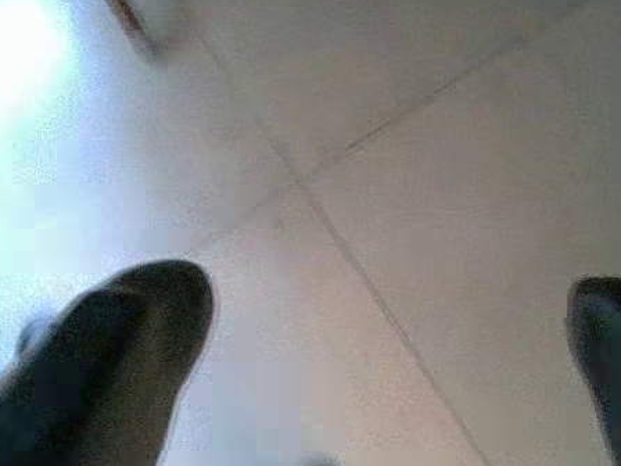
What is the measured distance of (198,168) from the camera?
683mm

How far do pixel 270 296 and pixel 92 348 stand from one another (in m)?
0.600

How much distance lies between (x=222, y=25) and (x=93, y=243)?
0.306 metres

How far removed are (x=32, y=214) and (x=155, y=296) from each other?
695 millimetres

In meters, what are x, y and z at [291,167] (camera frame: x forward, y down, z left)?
(0.675, -0.078, 0.021)

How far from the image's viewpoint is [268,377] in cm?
65.9

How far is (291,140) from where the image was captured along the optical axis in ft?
2.223

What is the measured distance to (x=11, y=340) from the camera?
0.691 m

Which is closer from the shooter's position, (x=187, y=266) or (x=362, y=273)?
(x=187, y=266)

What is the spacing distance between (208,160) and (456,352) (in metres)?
0.372

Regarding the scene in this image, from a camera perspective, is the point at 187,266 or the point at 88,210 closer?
the point at 187,266

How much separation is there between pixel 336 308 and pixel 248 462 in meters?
0.202

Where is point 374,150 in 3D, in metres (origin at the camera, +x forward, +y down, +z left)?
(0.670, -0.098, -0.078)

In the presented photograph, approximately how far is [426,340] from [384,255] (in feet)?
0.359

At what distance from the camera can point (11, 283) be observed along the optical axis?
69.4 cm

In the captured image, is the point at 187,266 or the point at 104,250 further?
the point at 104,250

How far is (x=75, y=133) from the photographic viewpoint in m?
0.698

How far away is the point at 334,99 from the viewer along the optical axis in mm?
678

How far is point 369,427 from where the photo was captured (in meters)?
0.629

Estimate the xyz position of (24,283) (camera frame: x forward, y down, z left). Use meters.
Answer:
(0.693, 0.061, 0.342)

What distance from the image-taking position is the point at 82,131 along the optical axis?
0.697m
